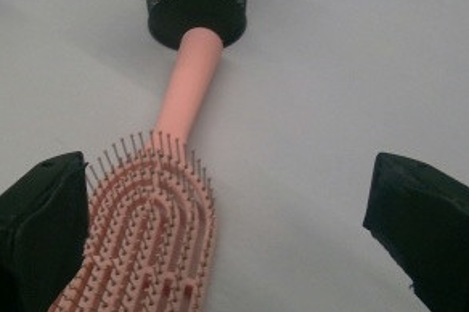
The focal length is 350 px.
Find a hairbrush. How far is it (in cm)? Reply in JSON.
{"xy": [132, 296], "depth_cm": 16.4}
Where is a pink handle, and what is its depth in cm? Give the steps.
Location: (201, 47)
Edge pixels: (171, 78), (206, 89)
Apparent size = √((206 − 171)² + (89 − 78)²) = 37 px
True size ≈ 2.4 cm
Depth = focal length × true size ÷ apparent size = 350 × 2.4 ÷ 37 = 22.7 cm
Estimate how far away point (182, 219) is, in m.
0.191
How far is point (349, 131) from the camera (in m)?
0.226
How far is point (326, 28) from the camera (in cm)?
29.2
